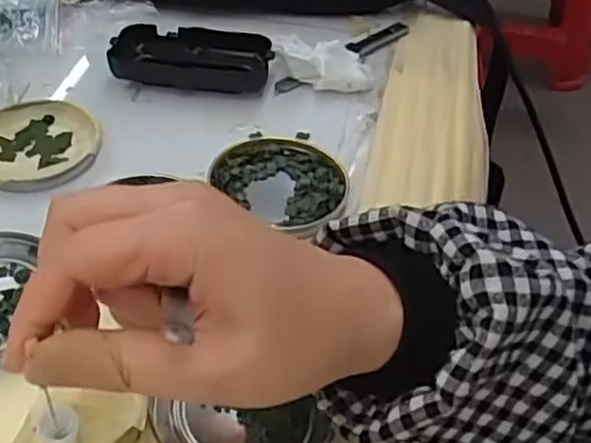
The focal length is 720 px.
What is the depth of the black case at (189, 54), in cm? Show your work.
Opposite edges: (107, 49), (269, 68)
True size ≈ 11.5 cm
Size in the image = √((269 - 107)² + (68 - 49)²) = 163 px
Distance = focal length × true size / size in the image = 720 × 11.5 / 163 = 50.8 cm
